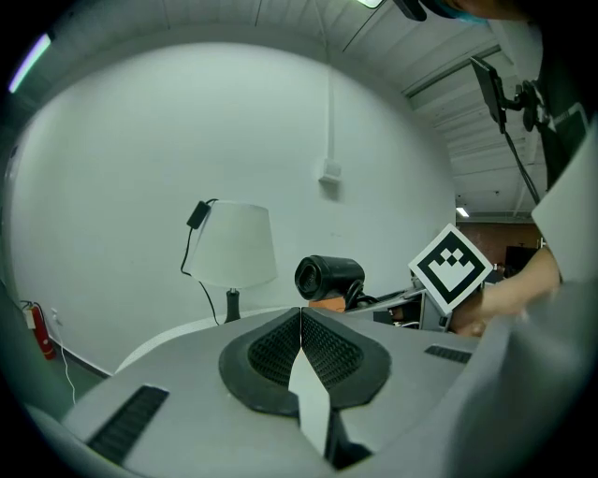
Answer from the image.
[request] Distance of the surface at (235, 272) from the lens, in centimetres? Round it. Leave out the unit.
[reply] 26
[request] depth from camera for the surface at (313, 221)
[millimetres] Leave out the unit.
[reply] 564
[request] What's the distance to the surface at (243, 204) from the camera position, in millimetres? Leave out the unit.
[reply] 277
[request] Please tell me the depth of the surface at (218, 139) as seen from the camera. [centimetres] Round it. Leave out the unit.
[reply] 42
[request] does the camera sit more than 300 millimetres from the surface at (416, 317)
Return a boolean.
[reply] false
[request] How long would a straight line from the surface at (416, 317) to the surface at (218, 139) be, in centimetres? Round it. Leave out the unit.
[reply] 70
